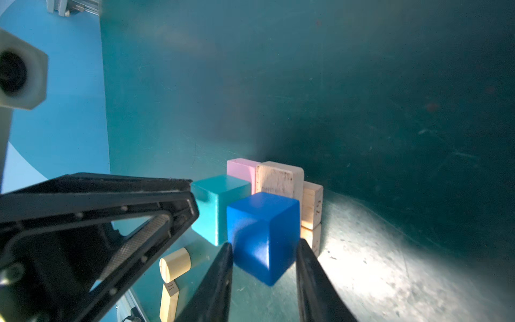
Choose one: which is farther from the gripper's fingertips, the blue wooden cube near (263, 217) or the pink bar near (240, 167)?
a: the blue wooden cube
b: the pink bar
b
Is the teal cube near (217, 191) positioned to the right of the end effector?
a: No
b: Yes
a
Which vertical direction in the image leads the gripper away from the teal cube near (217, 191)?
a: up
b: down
b
